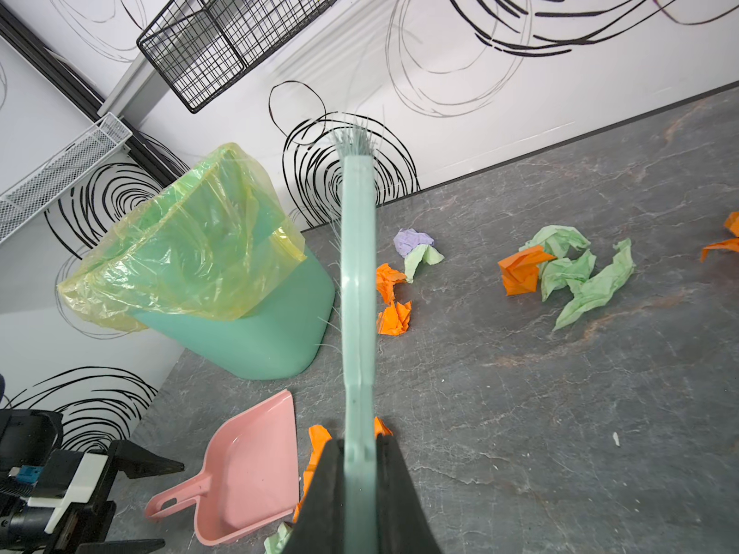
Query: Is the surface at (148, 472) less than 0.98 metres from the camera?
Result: yes
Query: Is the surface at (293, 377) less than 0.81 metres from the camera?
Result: yes
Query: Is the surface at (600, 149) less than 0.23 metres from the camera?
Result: no
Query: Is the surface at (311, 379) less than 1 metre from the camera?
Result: yes
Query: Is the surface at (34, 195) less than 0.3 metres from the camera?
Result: no
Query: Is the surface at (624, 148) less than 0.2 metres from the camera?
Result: no
